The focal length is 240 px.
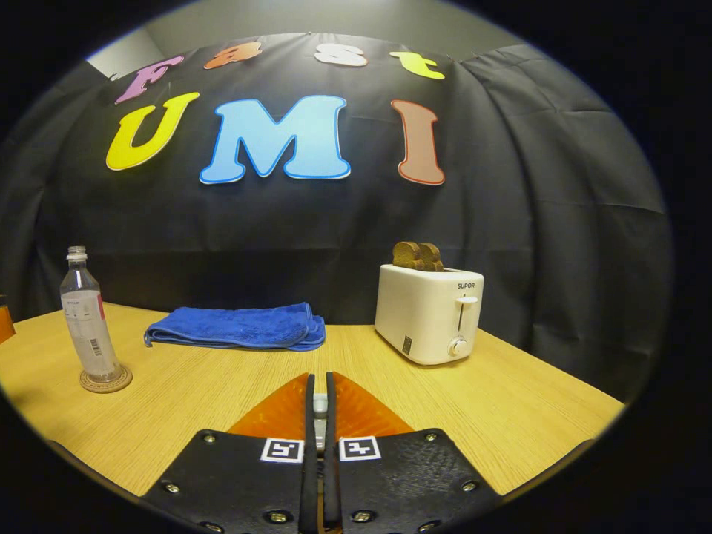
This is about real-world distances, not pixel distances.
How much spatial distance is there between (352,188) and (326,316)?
0.340 metres

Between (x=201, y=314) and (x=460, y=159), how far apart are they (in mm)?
815

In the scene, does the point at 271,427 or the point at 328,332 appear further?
the point at 328,332

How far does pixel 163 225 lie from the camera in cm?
41.6

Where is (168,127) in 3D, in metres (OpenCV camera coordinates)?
(-0.469, -0.439, 0.367)

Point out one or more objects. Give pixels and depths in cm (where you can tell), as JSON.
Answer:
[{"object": "wooden table", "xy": [198, 415], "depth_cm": 16.0}, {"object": "coaster", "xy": [105, 381]}, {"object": "folded blue towel", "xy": [235, 328], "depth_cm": 37.5}, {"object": "bottle", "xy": [87, 326]}, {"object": "white toaster", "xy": [429, 313], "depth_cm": 32.5}]

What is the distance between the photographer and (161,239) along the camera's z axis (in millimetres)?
419

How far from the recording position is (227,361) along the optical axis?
11.81 inches

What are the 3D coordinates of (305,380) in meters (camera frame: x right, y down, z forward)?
(-0.028, 0.077, 0.123)

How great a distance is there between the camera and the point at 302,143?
0.477 metres

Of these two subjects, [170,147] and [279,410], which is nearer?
[279,410]

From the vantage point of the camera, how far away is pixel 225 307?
19.05 inches

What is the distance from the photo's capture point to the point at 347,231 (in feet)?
1.707

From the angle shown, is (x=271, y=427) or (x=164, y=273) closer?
(x=271, y=427)

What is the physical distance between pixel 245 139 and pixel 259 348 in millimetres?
527

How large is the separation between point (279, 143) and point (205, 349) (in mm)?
523

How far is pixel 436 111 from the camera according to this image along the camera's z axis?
0.560m

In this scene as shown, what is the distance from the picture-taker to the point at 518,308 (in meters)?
0.533
